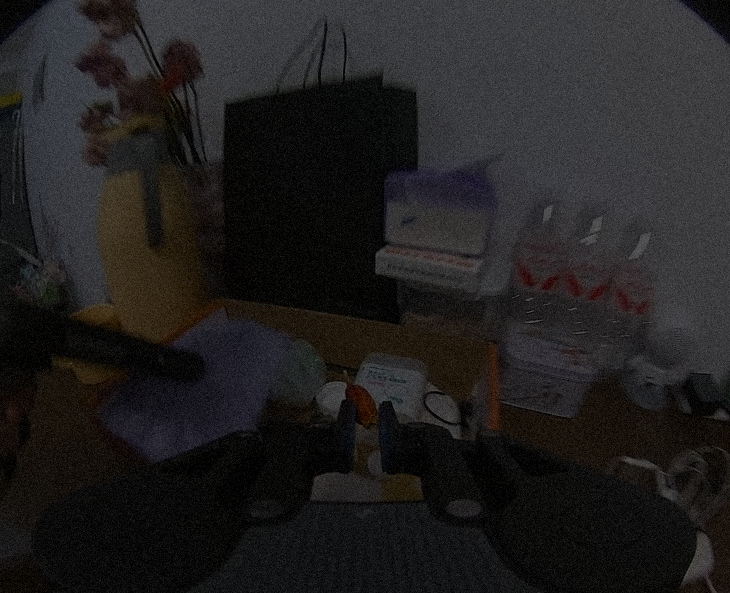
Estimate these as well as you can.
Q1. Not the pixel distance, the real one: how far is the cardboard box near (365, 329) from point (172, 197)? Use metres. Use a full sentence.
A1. The estimated distance from point (172, 197) to the cardboard box near (365, 329) is 0.271 meters.

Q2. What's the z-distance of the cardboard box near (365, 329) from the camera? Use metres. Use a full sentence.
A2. The distance between the lens and the cardboard box near (365, 329) is 0.345 meters.

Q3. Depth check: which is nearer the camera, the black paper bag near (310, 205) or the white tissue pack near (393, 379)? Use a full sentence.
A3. Comparing how far the black paper bag near (310, 205) and the white tissue pack near (393, 379) are from the camera, the nearer is the white tissue pack.

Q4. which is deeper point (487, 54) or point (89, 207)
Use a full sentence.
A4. In this photo, of point (487, 54) and point (89, 207), the more distant one is point (89, 207).

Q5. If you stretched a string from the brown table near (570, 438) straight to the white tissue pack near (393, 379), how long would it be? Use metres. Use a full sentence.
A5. The distance of the brown table near (570, 438) from the white tissue pack near (393, 379) is about 0.197 meters.

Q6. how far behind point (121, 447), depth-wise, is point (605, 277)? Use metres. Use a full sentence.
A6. Relative to the camera, point (605, 277) is deeper than point (121, 447) by 0.109 meters.

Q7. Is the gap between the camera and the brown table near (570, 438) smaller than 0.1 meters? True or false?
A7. False.

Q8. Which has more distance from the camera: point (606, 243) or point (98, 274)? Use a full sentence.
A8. Seen from the camera, of point (98, 274) and point (606, 243) the further one is point (98, 274).

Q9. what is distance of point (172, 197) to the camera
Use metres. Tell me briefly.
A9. Point (172, 197) is at a depth of 0.324 meters.

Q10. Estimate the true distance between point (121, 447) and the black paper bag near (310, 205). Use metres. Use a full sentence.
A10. The straight-line distance between point (121, 447) and the black paper bag near (310, 205) is 0.311 meters.

